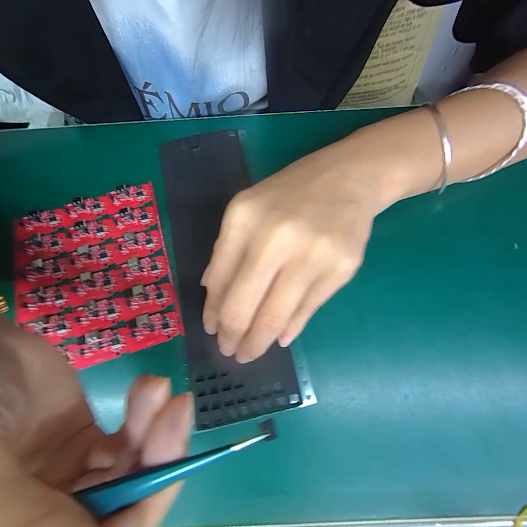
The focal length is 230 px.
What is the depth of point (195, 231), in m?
0.170
